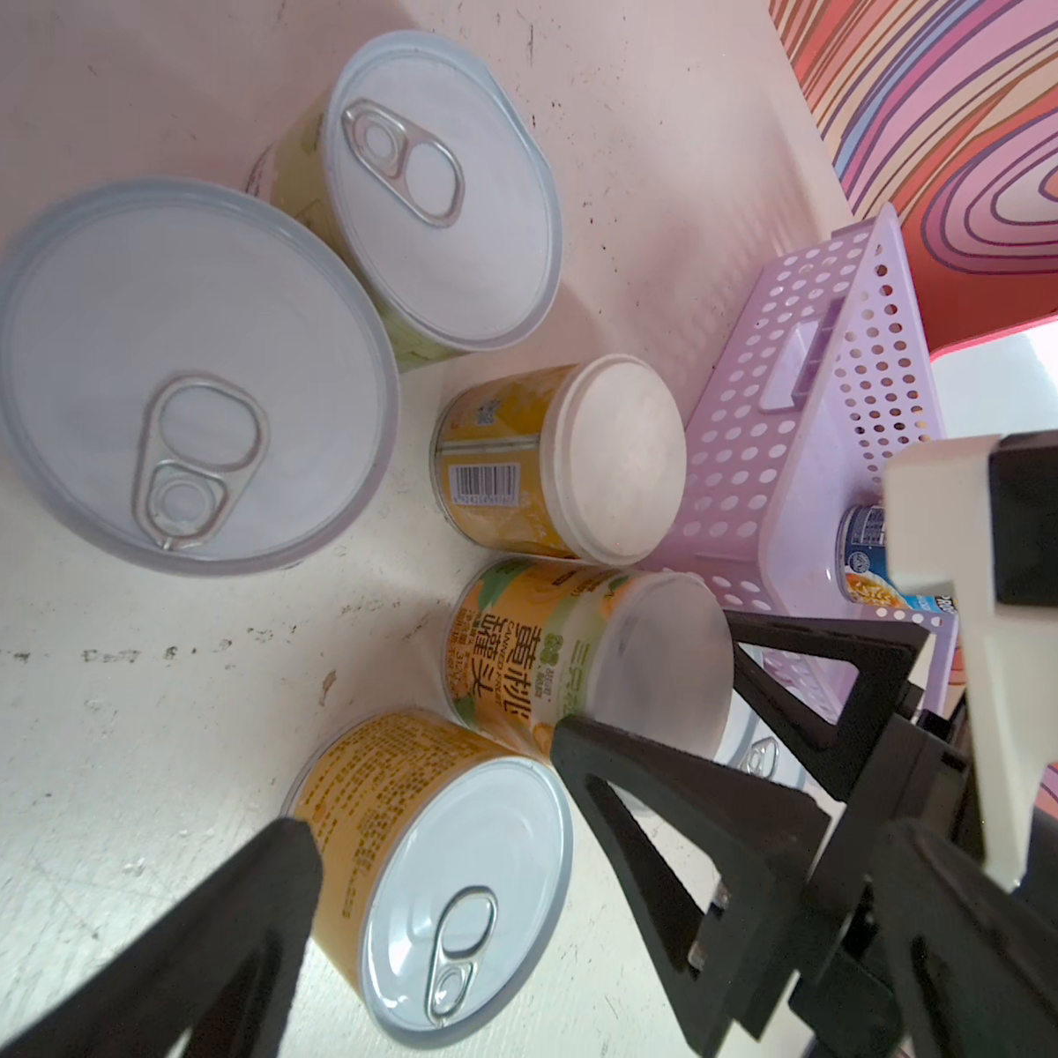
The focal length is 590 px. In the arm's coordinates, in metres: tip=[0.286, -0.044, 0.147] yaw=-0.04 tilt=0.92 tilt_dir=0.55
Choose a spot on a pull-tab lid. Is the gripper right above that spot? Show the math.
Pull-tab lid: at (189, 372)
Where the gripper would land: (275, 689)
Error right in the picture: about -0.036 m
Error up in the picture: about 0.079 m
Picture right, in the arm's axes = (cos(yaw), sin(yaw)) = (cos(-0.04), sin(-0.04)) = (0.999, -0.040)
Picture up, in the arm's axes = (-sin(yaw), cos(yaw)) = (0.040, 0.999)
Move = error right * picture right + error up * picture up = -0.036 * (0.999, -0.040) + 0.079 * (0.040, 0.999) = (-0.033, 0.080) m
New position = tip + move = (0.286, -0.044) + (-0.033, 0.080) = (0.253, 0.036) m
Length of the move = sqrt((-0.033)^2 + 0.080^2) = 0.087 m
Lined up (within 0.02 m)? 0.087 >= 0.02, so no
